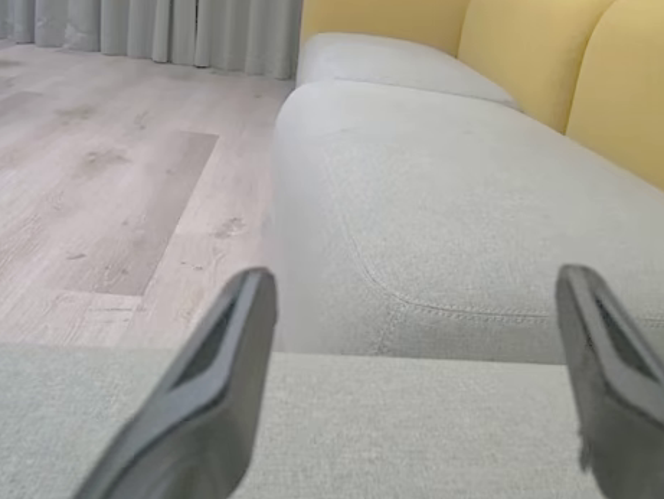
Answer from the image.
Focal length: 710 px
checking depth order, the surface at (425, 209) or the surface at (293, 0) nearer the camera? Answer: The surface at (425, 209) is closer.
what is distance of the surface at (100, 97) to the camera
Round it. Answer: Looks like 2.6m.
Which object lies further away from the lens, the surface at (395, 7) or the surface at (87, 250)? Answer: It would be the surface at (395, 7).
closer one? the surface at (166, 489) / the surface at (402, 214) Answer: Looks like the surface at (166, 489).
Q: distance between the surface at (293, 0) and the surface at (100, 97)? Round it. Answer: ~1.3m
